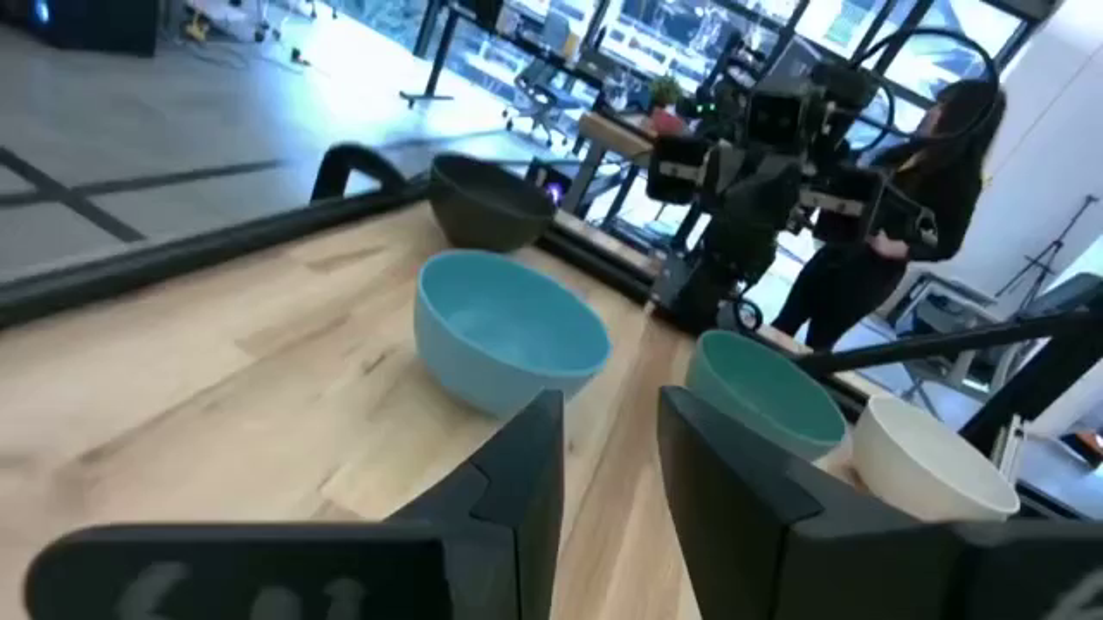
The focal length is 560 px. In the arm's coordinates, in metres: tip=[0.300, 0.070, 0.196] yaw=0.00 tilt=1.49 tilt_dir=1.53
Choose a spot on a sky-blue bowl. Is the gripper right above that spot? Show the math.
Sky-blue bowl: at (509, 328)
Going straight down, the gripper lands: below the picture
Offset right in the picture ~ 0.015 m
Offset up in the picture ~ 0.328 m
Picture right, in the arm's axes = (cos(yaw), sin(yaw)) = (cos(0.00), sin(0.00)) = (1.000, 0.000)
Picture up, in the arm's axes = (-sin(yaw), cos(yaw)) = (0.000, 1.000)
Move = offset right * picture right + offset up * picture up = 0.015 * (1.000, 0.000) + 0.328 * (0.000, 1.000) = (0.015, 0.328) m
Target = tip + move = (0.300, 0.070) + (0.015, 0.328) = (0.315, 0.398) m
Length of the move = sqrt(0.015**2 + 0.328**2) = 0.328 m
Lined up (within 0.02 m)? 0.328 >= 0.02, so no
